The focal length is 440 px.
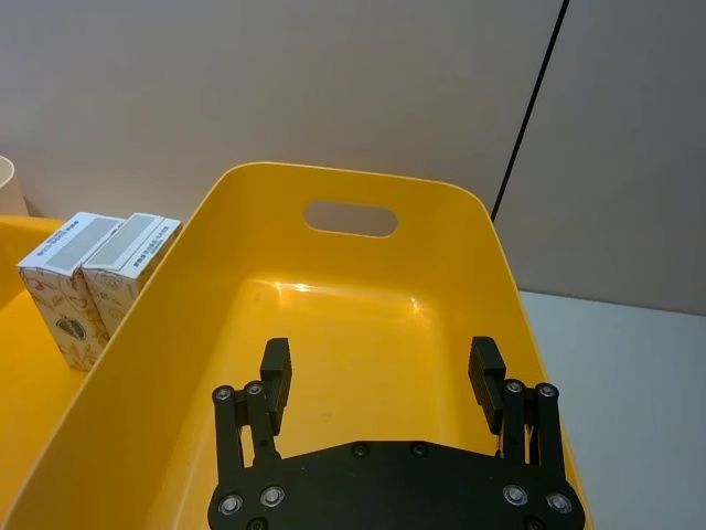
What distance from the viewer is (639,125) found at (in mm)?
327

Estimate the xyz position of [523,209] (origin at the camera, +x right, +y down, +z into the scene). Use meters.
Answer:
(0.149, -0.049, 0.383)

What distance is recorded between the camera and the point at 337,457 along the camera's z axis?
0.384 ft

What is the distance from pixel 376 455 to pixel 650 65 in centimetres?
33.4

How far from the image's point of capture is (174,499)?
0.816 ft

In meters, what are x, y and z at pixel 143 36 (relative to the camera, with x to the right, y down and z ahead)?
(-0.162, -0.175, 0.329)

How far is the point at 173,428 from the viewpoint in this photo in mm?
267

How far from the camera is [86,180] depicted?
0.416 m

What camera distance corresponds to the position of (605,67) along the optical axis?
1.004 feet

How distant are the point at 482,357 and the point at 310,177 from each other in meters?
0.234

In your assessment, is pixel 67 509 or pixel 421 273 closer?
pixel 67 509

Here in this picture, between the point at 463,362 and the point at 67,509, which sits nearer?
the point at 67,509

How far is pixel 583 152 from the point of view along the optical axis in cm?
34.5

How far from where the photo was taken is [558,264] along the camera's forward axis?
414 millimetres

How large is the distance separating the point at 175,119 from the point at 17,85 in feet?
0.449

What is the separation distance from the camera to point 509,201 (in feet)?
1.249

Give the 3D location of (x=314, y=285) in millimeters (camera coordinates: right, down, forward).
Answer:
(-38, 19, 408)

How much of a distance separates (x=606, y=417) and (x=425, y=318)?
15.9cm

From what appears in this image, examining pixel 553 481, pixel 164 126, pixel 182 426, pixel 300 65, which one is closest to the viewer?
pixel 553 481

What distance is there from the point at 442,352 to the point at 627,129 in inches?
8.85

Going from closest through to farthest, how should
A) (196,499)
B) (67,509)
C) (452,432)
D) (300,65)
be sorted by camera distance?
(67,509) → (196,499) → (452,432) → (300,65)

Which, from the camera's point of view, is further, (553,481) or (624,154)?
(624,154)

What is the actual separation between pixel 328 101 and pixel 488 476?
30.2cm
